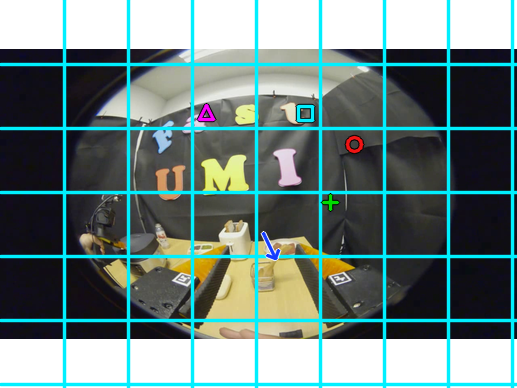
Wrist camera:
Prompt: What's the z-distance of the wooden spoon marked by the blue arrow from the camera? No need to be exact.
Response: The camera is 364 millimetres from the wooden spoon marked by the blue arrow.

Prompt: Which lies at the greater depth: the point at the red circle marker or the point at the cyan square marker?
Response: the point at the cyan square marker

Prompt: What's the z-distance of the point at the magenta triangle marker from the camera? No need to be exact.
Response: About 876 millimetres.

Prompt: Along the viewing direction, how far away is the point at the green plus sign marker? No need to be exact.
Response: Somewhere near 852 millimetres.

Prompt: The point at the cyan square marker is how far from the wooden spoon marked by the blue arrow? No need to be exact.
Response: Best guess: 1245 millimetres.

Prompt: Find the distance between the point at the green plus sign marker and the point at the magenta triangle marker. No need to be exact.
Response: It's about 1387 millimetres.

